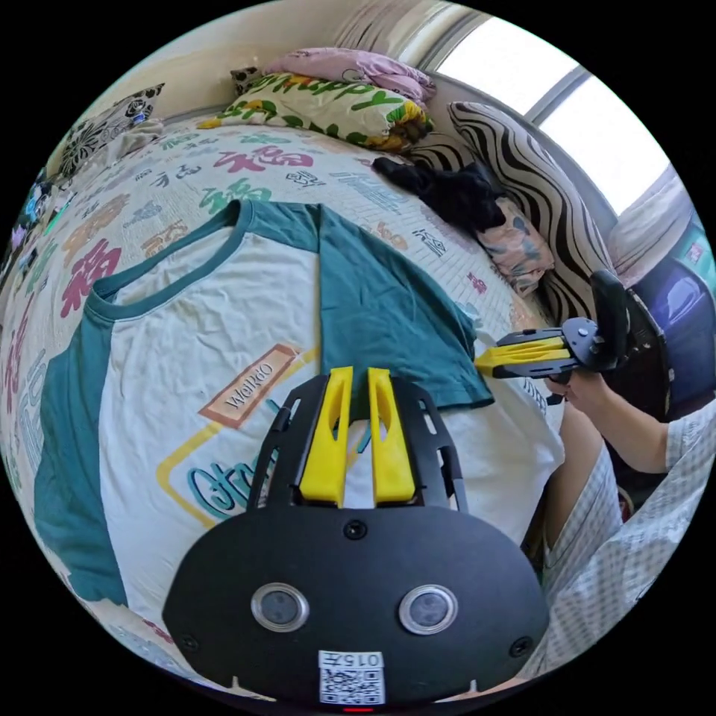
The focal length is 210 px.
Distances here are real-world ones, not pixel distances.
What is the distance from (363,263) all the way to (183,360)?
20.9 cm

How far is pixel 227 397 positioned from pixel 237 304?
85 millimetres

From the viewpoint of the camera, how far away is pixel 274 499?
0.056 meters

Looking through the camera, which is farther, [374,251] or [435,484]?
[374,251]

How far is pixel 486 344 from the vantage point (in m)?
0.277

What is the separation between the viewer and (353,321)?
19.6 centimetres

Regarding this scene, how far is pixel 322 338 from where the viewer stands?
181 millimetres

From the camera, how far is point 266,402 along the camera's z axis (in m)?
0.151

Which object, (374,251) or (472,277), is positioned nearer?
(374,251)

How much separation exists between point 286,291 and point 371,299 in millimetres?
86

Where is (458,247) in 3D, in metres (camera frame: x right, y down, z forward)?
(0.199, -0.242, 0.364)

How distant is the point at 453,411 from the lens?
21.2cm

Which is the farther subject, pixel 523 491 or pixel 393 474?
pixel 523 491

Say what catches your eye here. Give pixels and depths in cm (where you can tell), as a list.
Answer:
- sleeve [394,312]: 21.6 cm
- bed cover [148,193]

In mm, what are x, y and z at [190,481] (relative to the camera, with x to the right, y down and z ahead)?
(-127, 86, 110)

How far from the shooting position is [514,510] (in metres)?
0.192

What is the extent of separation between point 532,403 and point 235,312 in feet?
1.399

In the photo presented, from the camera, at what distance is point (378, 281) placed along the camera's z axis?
0.733 ft
